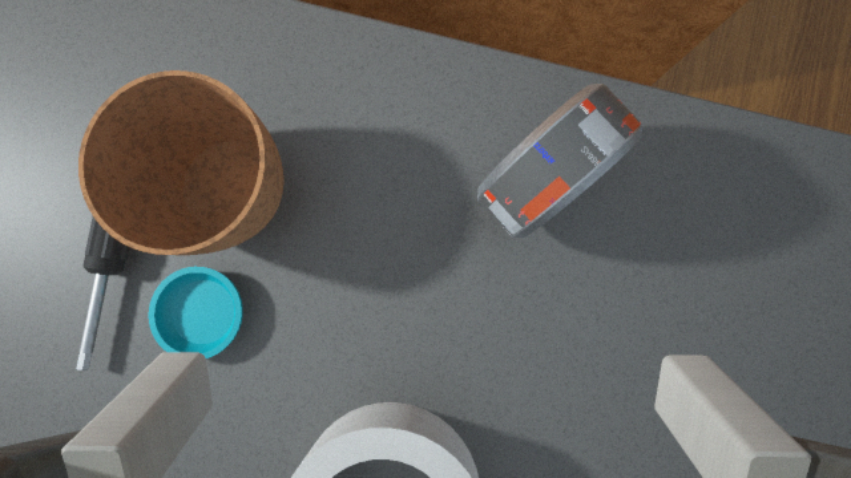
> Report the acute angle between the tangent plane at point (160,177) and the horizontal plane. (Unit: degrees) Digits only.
72
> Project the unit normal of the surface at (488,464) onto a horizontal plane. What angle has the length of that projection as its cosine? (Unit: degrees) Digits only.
90
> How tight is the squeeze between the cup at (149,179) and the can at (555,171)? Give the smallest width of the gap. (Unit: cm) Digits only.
10.4
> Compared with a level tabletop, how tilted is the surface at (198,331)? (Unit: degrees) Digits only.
0
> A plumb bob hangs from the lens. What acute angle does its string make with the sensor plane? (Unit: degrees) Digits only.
85
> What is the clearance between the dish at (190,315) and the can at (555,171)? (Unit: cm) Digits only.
14.8
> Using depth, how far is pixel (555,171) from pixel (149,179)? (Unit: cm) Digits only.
22.1
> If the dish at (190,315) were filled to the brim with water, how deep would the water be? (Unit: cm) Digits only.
0.9
